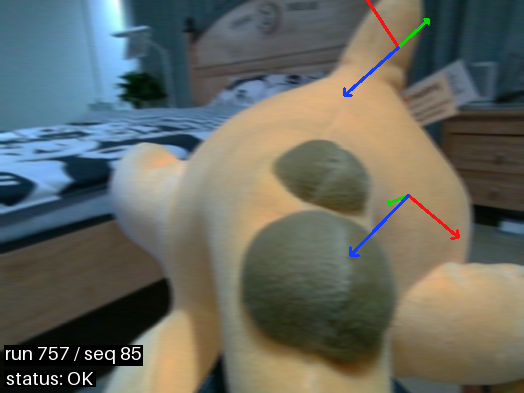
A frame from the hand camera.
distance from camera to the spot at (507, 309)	10.9 cm
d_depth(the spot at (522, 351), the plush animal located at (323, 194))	3.8 cm
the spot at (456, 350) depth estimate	10.7 cm
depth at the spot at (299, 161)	7.1 cm
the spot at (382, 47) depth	16.2 cm
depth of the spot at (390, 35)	16.2 cm
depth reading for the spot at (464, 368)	10.9 cm
